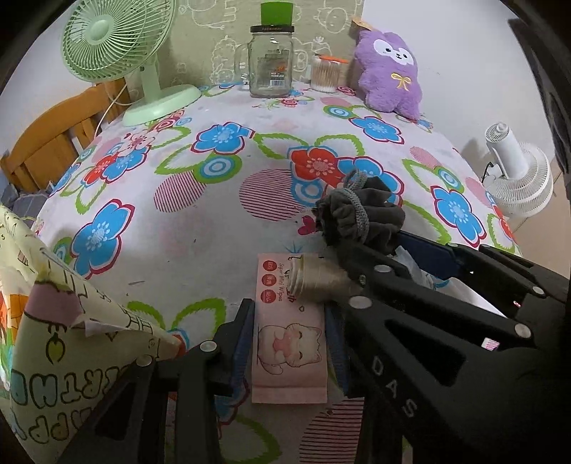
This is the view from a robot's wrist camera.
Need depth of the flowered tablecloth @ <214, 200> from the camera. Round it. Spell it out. Eighteen centimetres.
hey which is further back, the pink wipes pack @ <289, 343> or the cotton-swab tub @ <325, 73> The cotton-swab tub.
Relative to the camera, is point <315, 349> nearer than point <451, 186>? Yes.
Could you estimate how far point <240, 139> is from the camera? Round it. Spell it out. Twenty-three centimetres.
